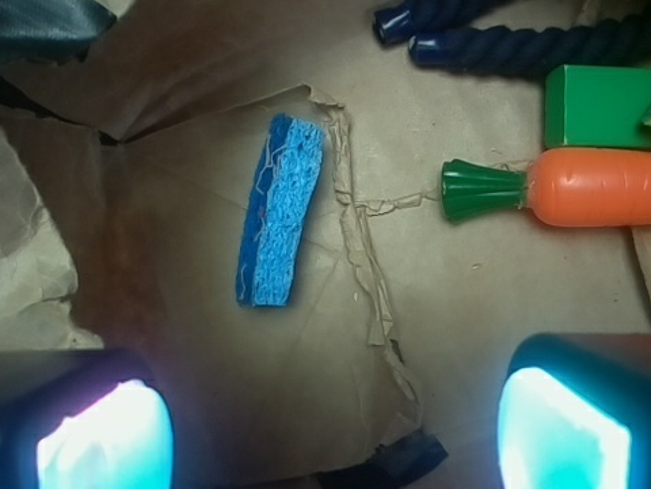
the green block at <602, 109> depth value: 6 in
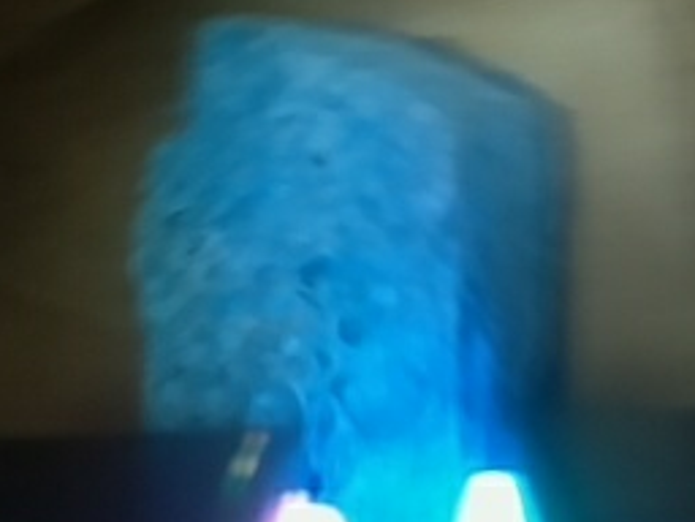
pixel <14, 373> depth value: 4 in
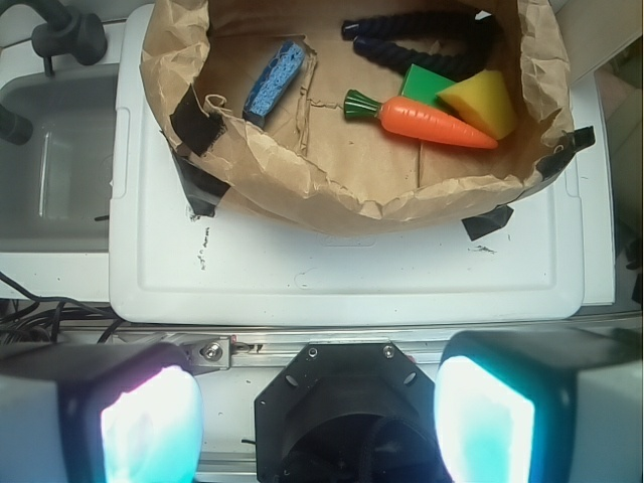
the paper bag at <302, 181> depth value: 6 in
